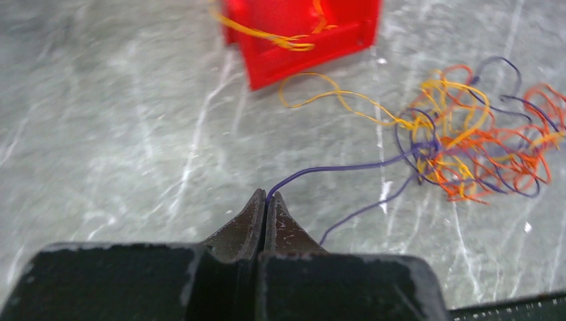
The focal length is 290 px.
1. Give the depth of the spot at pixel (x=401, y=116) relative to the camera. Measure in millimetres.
290 mm.
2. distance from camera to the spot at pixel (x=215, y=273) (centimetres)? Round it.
4 cm.
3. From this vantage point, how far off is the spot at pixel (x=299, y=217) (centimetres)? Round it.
26 cm.
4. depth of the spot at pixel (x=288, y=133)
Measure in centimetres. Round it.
27 cm.
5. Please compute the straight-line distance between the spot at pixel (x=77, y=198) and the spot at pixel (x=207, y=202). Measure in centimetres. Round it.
10 cm.
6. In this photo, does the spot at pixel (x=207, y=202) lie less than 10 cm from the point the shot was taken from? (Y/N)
N.
